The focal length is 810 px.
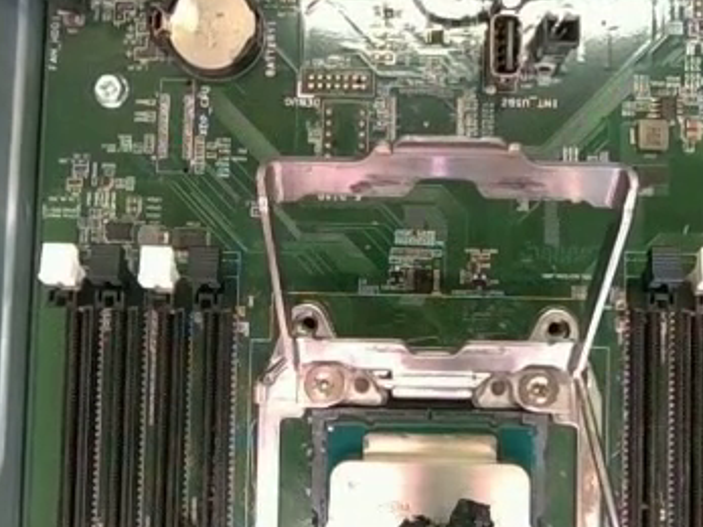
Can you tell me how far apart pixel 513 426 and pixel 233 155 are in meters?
0.09

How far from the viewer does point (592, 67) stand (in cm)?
17.8

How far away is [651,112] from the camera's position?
7.00 inches

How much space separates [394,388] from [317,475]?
0.085 ft

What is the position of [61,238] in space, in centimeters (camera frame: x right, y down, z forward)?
(-6.6, -0.6, 18.5)

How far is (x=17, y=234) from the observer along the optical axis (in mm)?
180

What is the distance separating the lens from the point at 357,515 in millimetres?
173

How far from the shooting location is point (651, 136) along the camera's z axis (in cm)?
17.6

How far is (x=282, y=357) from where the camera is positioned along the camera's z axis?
0.18 meters

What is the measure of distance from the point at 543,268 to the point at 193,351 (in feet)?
0.26

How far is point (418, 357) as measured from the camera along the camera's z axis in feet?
0.57

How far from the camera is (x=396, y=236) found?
0.593ft

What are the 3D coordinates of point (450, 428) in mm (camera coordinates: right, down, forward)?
(22, 36, 175)

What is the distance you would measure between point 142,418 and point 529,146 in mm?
105

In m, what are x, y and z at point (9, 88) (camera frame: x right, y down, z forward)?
(-0.074, -0.038, 0.175)

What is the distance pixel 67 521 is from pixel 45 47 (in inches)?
4.21

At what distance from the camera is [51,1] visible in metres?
0.18

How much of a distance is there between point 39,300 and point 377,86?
0.09 metres
